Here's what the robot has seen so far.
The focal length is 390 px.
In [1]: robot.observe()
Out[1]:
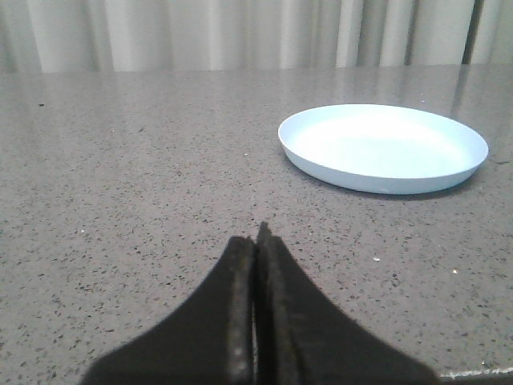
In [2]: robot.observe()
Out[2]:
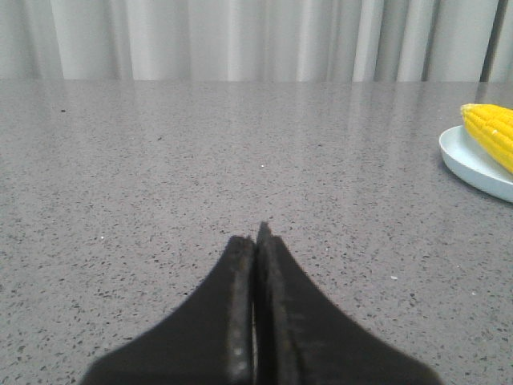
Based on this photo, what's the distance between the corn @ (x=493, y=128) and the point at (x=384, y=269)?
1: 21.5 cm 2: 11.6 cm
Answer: 1
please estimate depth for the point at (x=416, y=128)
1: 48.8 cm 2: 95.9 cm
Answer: 1
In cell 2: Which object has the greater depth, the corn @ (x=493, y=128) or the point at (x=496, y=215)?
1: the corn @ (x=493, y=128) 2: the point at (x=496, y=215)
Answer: 1
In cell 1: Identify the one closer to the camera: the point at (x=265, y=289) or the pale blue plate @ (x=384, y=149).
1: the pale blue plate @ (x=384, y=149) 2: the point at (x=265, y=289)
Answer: 2
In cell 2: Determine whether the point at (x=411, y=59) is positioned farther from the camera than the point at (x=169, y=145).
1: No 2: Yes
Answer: 2
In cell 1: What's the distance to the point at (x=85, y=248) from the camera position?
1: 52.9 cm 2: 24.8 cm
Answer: 2
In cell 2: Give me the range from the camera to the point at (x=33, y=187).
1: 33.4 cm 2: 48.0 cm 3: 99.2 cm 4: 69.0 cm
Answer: 1
